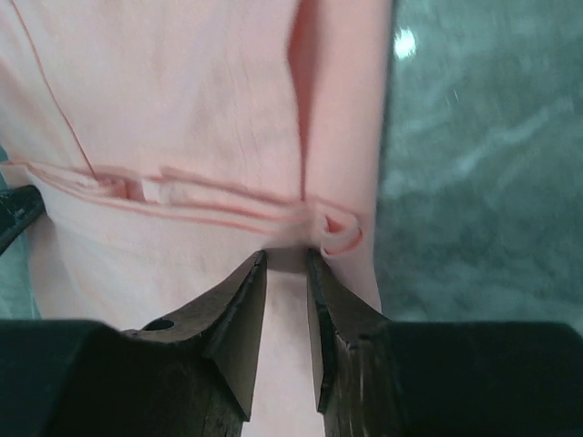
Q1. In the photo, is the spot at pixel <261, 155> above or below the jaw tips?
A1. above

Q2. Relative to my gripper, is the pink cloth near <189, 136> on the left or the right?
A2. left

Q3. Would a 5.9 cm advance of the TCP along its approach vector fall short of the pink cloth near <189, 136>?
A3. no

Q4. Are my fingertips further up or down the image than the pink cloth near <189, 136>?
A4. down

